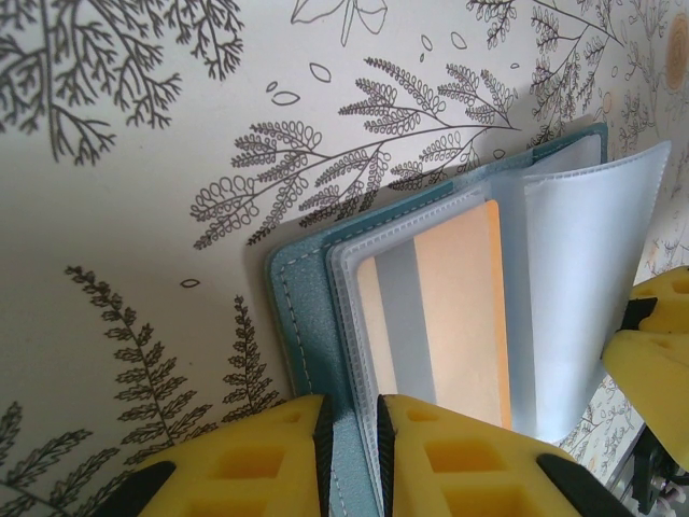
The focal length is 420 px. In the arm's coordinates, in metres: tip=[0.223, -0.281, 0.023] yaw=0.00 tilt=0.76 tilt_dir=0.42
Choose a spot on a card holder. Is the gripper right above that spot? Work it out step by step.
Card holder: pixel (296, 323)
Where the gripper would land: (354, 411)
Gap right in the image ~ -0.012 m
Gap up in the image ~ 0.022 m
Image right, in the arm's axes = (cos(yaw), sin(yaw)) = (cos(0.00), sin(0.00)) = (1.000, 0.000)
Image up, in the arm's axes = (-sin(yaw), cos(yaw)) = (0.000, 1.000)
Move = gap right * image right + gap up * image up = -0.012 * (1.000, 0.000) + 0.022 * (0.000, 1.000) = (-0.012, 0.022) m
Goal = tip + move = (0.223, -0.281) + (-0.012, 0.022) = (0.211, -0.259) m
Distance to move = sqrt((-0.012)**2 + 0.022**2) = 0.025 m
Lined up (within 0.02 m)? 0.025 >= 0.02, so no
